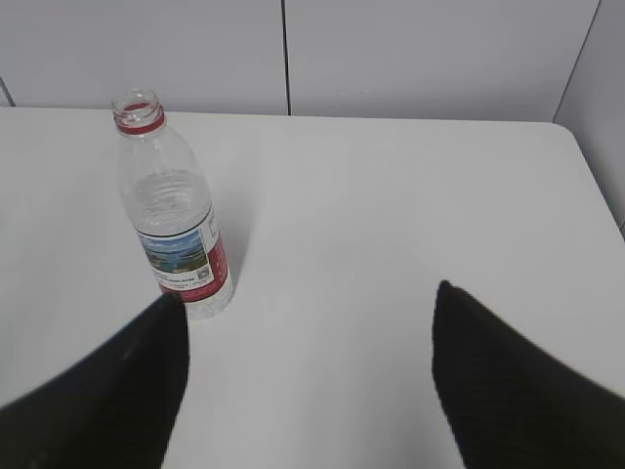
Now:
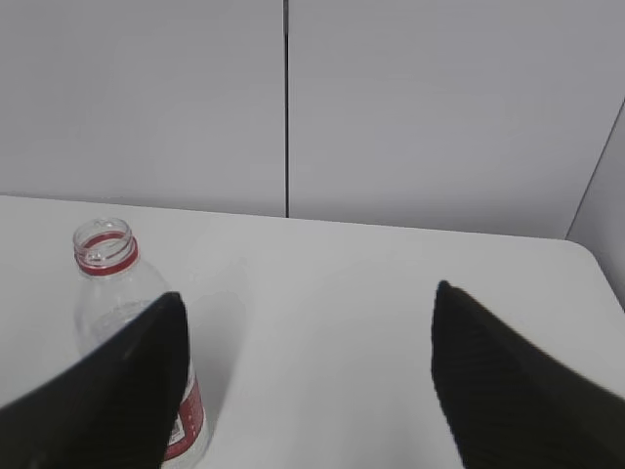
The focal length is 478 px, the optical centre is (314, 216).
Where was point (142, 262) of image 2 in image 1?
[169, 129]
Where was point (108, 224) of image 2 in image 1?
[138, 94]
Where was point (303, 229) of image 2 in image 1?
[305, 122]
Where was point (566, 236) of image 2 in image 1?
[554, 118]
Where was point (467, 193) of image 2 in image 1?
[459, 81]
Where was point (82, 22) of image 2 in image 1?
out of view
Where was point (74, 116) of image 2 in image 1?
[82, 20]
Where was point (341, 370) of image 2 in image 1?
[343, 236]
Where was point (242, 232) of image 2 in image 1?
[249, 127]
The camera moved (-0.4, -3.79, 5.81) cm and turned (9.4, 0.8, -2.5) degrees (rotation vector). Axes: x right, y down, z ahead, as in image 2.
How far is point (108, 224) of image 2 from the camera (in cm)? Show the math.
In image 1: (138, 94)
Lens distortion: small
Corrected for the turn = (138, 94) rotated by (-9.4, -0.8, 2.5) degrees = (139, 167)
Disparity in y = 167 - 224 = -57 px
Pixels from centre = 167 - 216 = -49 px
Depth = (focal length · move down - pixels from centre · move ahead) / disparity = (478 · (-3.79) - (-49) · 5.81) / (-57) = (-1811.62 - (-284.69)) / (-57) = -1526.93 / (-57) = 26.8 cm
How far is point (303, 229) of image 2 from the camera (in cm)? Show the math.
In image 1: (305, 122)
Lens distortion: small
Corrected for the turn = (305, 122) rotated by (-9.4, -0.8, 2.5) degrees = (301, 201)
Disparity in y = 201 - 229 = -28 px
Pixels from centre = 201 - 216 = -15 px
Depth = (focal length · move down - pixels from centre · move ahead) / disparity = (478 · (-3.79) - (-15) · 5.81) / (-28) = (-1811.62 - (-87.15)) / (-28) = -1724.47 / (-28) = 61.6 cm
